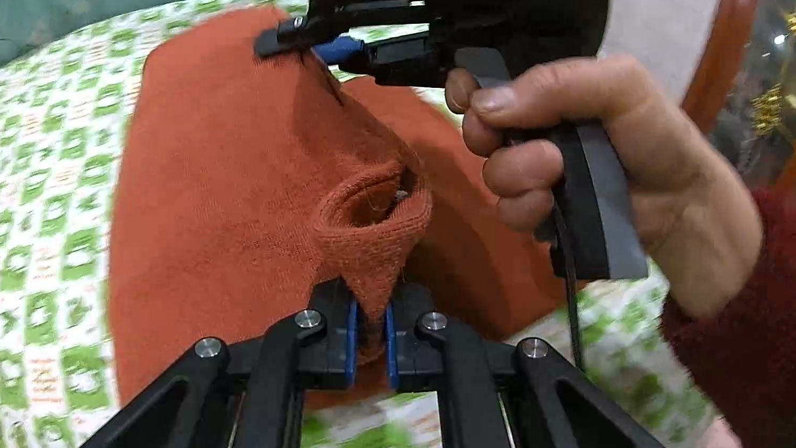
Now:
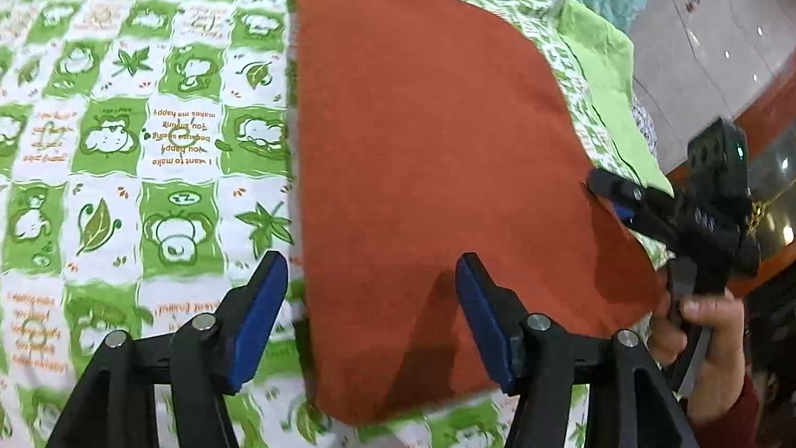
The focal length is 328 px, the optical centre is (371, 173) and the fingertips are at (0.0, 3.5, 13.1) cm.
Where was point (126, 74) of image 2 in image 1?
[21, 230]
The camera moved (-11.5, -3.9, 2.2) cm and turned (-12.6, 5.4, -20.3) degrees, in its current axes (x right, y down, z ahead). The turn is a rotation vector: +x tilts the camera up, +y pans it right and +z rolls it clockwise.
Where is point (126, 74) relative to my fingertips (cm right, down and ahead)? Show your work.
In image 1: (21, 230)
Lens distortion: too large to triangulate
Depth ≈ 14.3 cm
Right of the camera ≈ -14.1 cm
Down from the camera ≈ -5.7 cm
Offset = (right, down, depth) - fingertips = (-14.1, -5.7, 14.3) - (0.0, 3.5, 13.1) = (-14.1, -9.2, 1.2) cm
Would the fingertips close on that exact spot? no
